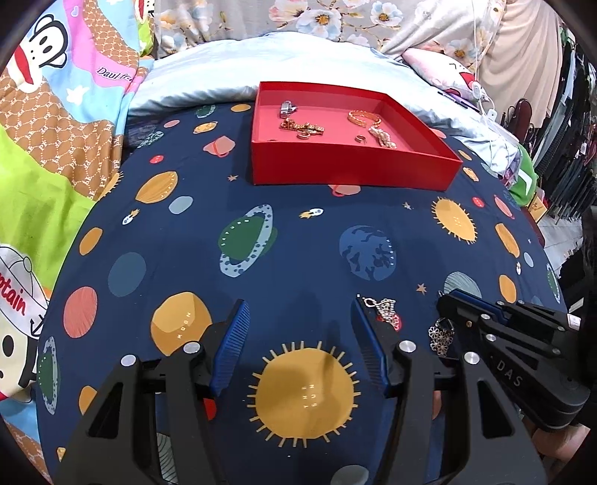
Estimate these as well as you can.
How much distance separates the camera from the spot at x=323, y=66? 49 centimeters
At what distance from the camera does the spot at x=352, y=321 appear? 12 centimeters
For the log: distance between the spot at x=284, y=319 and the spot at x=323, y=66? 64 centimeters
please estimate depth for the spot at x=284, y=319 15 centimeters
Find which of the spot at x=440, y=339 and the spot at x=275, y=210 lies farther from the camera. the spot at x=275, y=210
